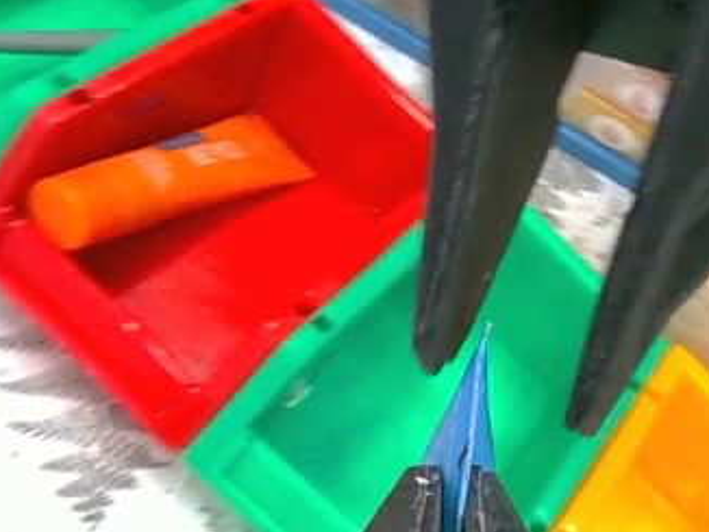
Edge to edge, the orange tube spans 3 cm.
